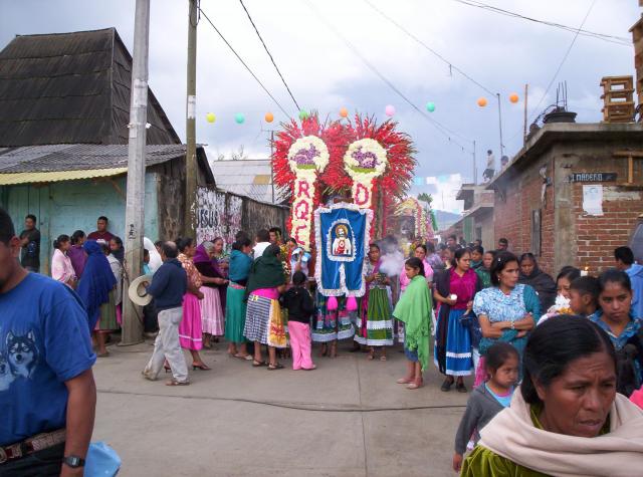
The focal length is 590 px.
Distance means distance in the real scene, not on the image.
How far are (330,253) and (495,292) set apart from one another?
459cm

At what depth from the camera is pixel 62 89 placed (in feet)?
61.4

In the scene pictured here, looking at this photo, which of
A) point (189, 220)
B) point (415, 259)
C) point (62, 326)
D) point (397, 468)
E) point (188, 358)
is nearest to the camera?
point (62, 326)

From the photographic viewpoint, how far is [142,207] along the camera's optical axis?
9820 millimetres

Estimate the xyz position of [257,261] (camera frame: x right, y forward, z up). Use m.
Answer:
(-0.93, 8.59, -0.34)

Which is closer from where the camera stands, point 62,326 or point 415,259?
point 62,326

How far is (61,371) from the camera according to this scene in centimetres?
227

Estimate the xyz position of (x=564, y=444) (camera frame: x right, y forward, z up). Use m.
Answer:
(0.68, 1.64, -0.58)

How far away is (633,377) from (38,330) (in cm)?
341

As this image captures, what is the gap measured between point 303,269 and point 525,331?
16.8 ft

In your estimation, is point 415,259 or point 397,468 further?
point 415,259

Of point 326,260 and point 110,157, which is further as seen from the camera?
point 110,157

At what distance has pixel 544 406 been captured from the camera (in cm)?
184

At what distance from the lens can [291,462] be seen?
4.78 m

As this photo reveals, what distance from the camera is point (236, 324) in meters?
9.13

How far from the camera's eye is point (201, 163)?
15.3 meters

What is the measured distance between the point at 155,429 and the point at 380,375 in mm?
3477

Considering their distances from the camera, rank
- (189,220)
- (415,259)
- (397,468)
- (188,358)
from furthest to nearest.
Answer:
(189,220)
(188,358)
(415,259)
(397,468)

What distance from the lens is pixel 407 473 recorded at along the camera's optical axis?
460cm

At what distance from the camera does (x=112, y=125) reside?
17.5 metres

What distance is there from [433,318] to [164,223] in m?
6.06

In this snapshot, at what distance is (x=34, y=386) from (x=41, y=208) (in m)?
11.1

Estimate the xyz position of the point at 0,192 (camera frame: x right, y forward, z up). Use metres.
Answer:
(-6.79, 12.45, 0.98)
